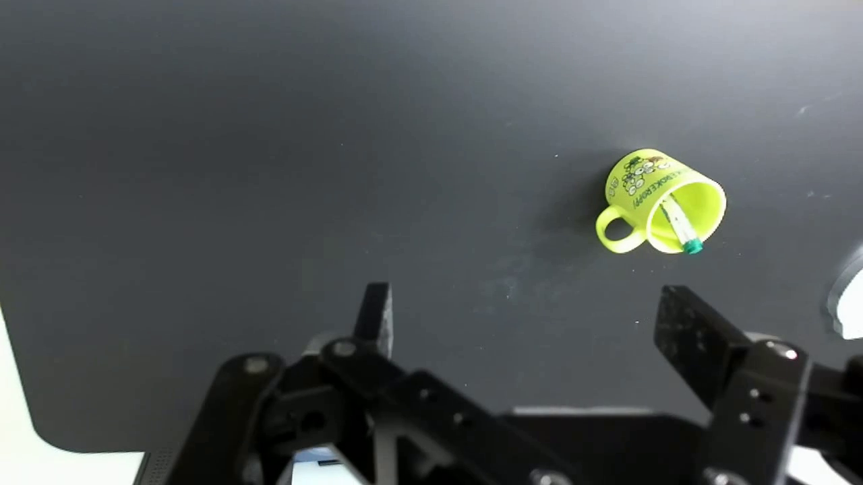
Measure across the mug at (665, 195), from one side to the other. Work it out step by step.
Physical size: about 9.7 cm
Edges: (653, 246), (675, 159)
Apparent size = sqrt((675 - 653)^2 + (246 - 159)^2) = 90 px
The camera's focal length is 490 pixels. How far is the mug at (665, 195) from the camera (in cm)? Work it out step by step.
Distance = focal length * physical size / apparent size = 490 * 9.7 / 90 = 52.8 cm
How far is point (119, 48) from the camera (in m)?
0.430
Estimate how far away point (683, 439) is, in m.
0.089
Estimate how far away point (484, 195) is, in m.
0.568
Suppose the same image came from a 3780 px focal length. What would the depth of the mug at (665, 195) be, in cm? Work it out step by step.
Distance = focal length * physical size / apparent size = 3780 * 9.7 / 90 = 407.4 cm
